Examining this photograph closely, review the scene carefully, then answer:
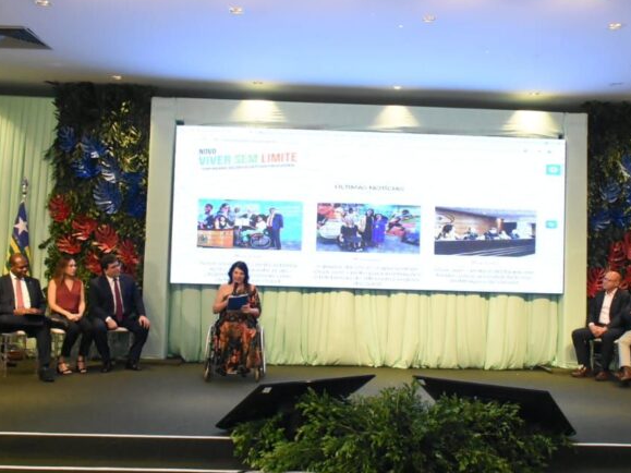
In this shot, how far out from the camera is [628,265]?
8.51 metres

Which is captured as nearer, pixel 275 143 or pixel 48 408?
pixel 48 408

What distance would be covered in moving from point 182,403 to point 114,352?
103 inches

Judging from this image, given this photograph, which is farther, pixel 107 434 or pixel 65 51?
pixel 65 51

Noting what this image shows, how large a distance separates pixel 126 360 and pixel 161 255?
1.16m

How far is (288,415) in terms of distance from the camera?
479cm

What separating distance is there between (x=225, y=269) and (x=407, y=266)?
1.94m

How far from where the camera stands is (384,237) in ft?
27.7

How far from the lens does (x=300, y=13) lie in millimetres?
6044

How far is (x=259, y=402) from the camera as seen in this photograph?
470 cm

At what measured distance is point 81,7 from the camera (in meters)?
6.07

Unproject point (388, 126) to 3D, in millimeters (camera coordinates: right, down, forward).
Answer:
(792, -1186, 8476)

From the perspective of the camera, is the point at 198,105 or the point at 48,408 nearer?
the point at 48,408

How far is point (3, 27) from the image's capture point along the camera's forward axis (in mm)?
6730

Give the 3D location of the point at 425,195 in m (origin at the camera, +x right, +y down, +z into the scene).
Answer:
(1.19, -0.44, 8.46)

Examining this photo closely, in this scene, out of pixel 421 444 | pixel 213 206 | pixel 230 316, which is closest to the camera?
pixel 421 444

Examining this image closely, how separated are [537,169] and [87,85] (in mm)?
4958

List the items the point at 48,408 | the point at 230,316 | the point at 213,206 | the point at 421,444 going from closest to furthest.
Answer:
the point at 421,444, the point at 48,408, the point at 230,316, the point at 213,206

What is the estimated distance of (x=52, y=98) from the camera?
8.75 metres

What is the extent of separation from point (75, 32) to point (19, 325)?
264cm

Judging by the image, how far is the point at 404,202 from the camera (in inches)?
333

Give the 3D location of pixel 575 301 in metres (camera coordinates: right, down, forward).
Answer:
(2.82, 0.70, 8.42)

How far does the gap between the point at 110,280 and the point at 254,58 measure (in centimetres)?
255
